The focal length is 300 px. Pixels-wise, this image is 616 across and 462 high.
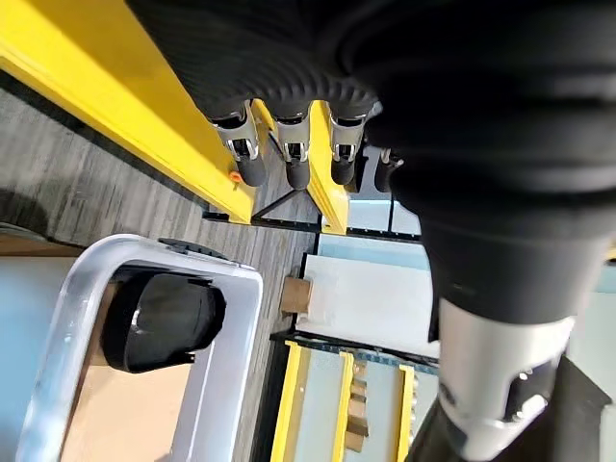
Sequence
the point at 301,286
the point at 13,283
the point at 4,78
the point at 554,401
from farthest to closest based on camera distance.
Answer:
the point at 301,286 → the point at 4,78 → the point at 13,283 → the point at 554,401

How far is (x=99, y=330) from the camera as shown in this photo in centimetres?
34.7

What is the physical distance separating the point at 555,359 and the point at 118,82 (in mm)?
691

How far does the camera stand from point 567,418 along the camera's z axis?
4.28 inches

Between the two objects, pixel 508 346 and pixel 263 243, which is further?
pixel 263 243

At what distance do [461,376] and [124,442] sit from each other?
1.653 feet

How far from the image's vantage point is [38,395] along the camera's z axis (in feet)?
0.775

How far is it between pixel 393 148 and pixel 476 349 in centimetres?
4.9

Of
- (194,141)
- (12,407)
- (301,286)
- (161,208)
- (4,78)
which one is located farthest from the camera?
(301,286)

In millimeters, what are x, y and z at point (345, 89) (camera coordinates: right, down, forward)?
(8, -43, 83)

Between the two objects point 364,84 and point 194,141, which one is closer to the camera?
point 364,84

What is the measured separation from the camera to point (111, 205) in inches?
28.95

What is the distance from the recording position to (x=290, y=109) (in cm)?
11.8

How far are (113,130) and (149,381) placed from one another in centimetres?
43.2

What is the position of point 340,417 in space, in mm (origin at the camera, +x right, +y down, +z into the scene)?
(144, 964, 1733)

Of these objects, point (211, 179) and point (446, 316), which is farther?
point (211, 179)

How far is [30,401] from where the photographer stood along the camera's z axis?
0.235m

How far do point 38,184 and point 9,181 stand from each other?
0.156ft

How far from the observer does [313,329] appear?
1.890m

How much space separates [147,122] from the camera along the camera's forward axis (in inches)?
23.66

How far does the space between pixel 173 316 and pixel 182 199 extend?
0.615 m

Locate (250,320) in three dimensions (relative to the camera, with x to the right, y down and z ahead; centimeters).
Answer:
(-13.1, 14.7, 61.6)

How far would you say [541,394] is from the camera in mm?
71
